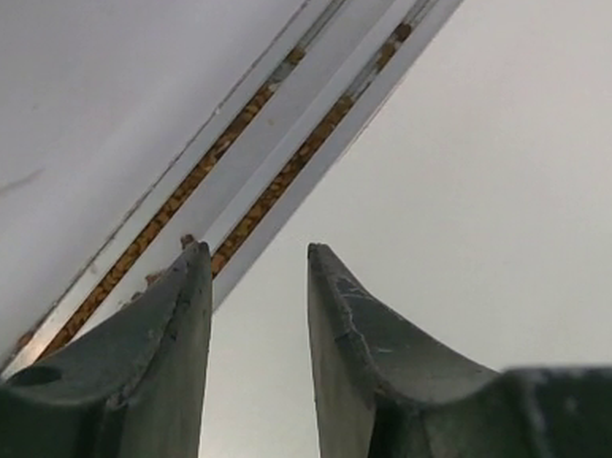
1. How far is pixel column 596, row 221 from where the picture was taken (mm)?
Maybe 313 millimetres.
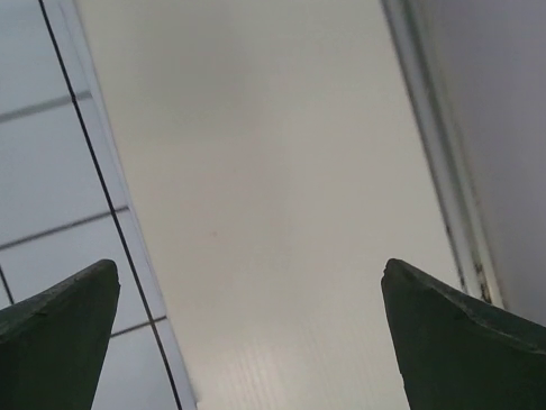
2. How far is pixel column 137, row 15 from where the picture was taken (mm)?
Maybe 307 millimetres.
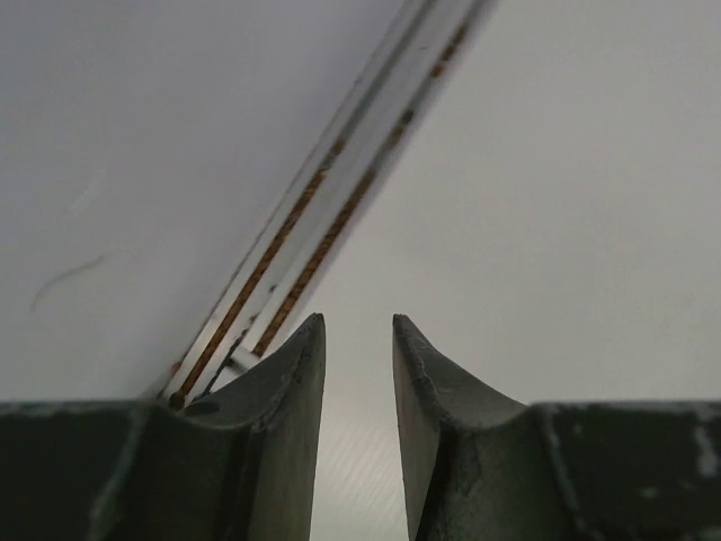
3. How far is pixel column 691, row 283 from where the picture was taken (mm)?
Maybe 268 millimetres.
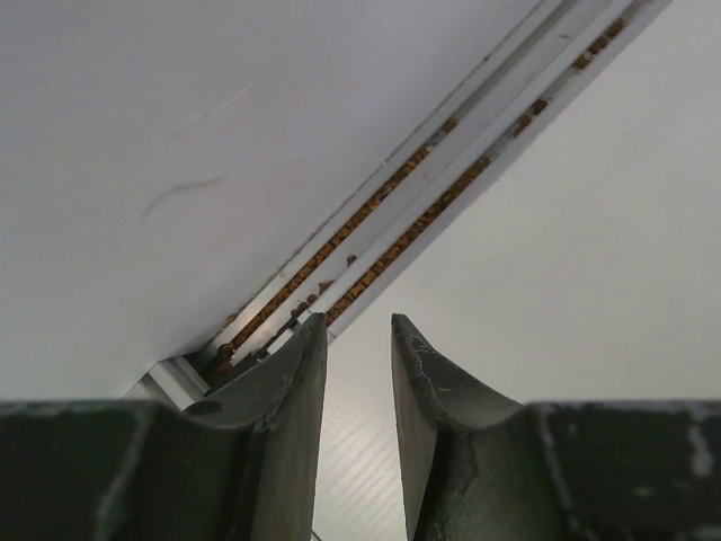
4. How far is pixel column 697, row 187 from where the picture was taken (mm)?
Maybe 250 millimetres.
